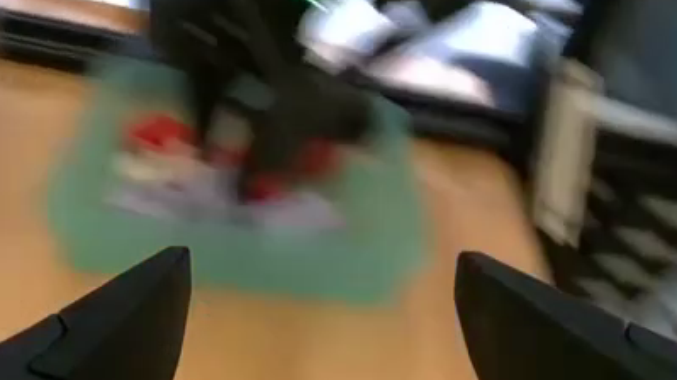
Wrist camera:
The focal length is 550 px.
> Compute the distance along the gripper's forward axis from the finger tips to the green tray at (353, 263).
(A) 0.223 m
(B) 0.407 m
A
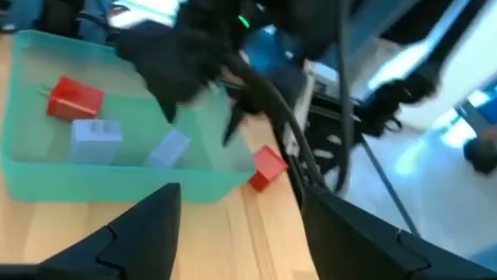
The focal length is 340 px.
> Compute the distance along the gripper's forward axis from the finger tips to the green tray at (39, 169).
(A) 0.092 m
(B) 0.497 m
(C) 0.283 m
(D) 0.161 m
D
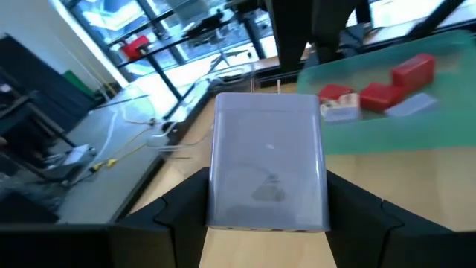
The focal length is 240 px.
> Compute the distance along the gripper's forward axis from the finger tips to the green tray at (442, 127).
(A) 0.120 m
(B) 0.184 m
B
